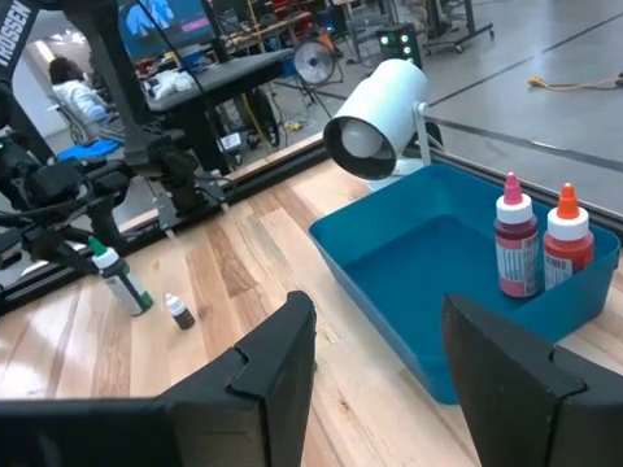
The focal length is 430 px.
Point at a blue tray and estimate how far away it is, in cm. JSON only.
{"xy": [405, 241], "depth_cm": 52.6}
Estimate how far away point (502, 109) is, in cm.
321.3
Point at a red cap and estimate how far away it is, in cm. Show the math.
Location: (566, 206)
Edges: (568, 183), (568, 218)
Apparent span = 218 - 183 = 35 px
True span ≈ 2.6 cm
Depth = focal length × true span / apparent span = 430 × 2.6 / 35 = 31.9 cm
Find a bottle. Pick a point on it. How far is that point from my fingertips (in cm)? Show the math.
Where the fingertips would meet: at (379, 308), depth ≈ 10.9 cm
Bottle: at (514, 228), depth ≈ 35.2 cm
Forward = object depth - fingertip depth = 35.2 - 10.9 = 24.3 cm
Right of the fingertips ≈ 13.6 cm
Down from the fingertips ≈ -2.4 cm
Total distance = √(forward² + right² + down²) = √(24.3² + 13.6² + (-2.4)²) = 28.0 cm
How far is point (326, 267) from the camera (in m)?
0.53
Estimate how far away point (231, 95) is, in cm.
128.8
